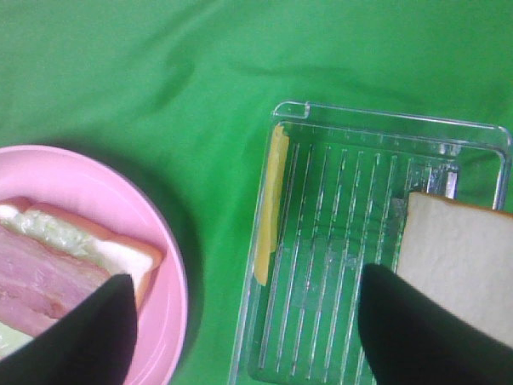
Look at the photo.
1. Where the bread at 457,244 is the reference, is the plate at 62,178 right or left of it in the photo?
left
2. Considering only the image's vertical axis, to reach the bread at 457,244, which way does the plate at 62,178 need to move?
down
